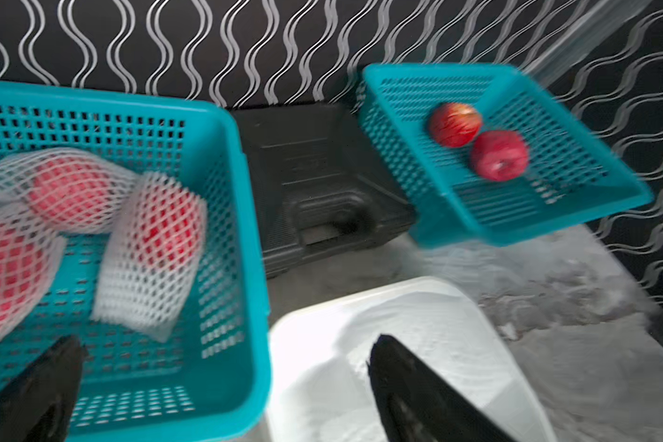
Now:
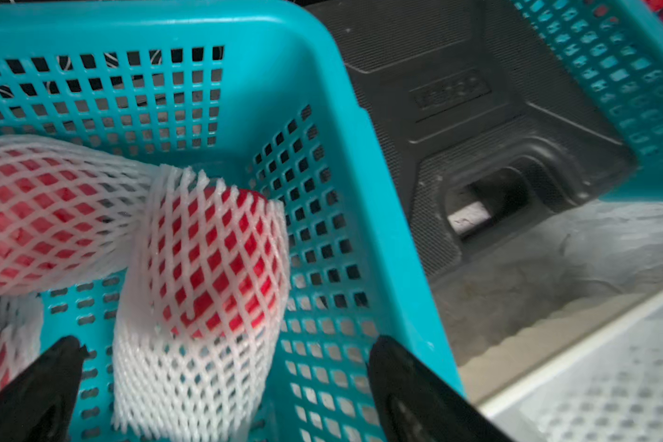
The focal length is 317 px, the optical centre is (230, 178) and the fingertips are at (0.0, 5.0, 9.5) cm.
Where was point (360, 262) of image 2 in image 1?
[233, 232]
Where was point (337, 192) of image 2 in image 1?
[229, 199]
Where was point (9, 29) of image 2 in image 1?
[74, 98]
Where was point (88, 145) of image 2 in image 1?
[107, 159]
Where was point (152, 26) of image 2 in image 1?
[149, 107]
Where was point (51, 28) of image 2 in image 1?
[97, 101]
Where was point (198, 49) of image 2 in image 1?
[172, 120]
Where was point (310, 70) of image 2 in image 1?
[223, 136]
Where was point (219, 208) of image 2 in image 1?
[169, 191]
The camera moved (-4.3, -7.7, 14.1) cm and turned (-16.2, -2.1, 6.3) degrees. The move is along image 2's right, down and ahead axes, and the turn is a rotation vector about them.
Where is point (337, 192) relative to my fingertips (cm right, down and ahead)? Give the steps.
In image 1: (229, 199)
Lens distortion: small
Without the rotation = (229, 199) rotated by (16.2, 2.1, -6.3) degrees = (238, 108)
Parallax in x = 238 - 337 = -99 px
Pixels from centre = 238 - 230 = 8 px
Depth = (focal length * move right - pixels from centre * move ahead) / parallax = (317 * (-4.3) - 8 * 14.1) / (-99) = (-1363.1 - 112.8) / (-99) = -1475.9 / (-99) = 14.9 cm
Right of the camera = (x - centre x) * depth / focal length = (337 - 230) * 14.9 / 317 = 5.0 cm
Down from the camera = (y - centre y) * depth / focal length = (192 - 178) * 14.9 / 317 = 0.7 cm
Offset = (right, down, depth) - fingertips = (5.0, 0.7, 14.9) - (0.0, 5.0, 9.5) = (5.0, -4.3, 5.4) cm
Between the fingers? no
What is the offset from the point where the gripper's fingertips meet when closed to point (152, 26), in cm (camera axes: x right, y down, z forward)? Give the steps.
In image 1: (149, 107)
Lens distortion: small, but non-square pixels can throw off triangulation
Estimated depth: about 14.7 cm
Right of the camera: about -3.6 cm
Down from the camera: about -6.6 cm
Offset = (right, down, depth) - fingertips = (-3.6, -6.6, 14.7) - (0.0, 5.0, 9.5) = (-3.6, -11.6, 5.2) cm
Between the fingers? no
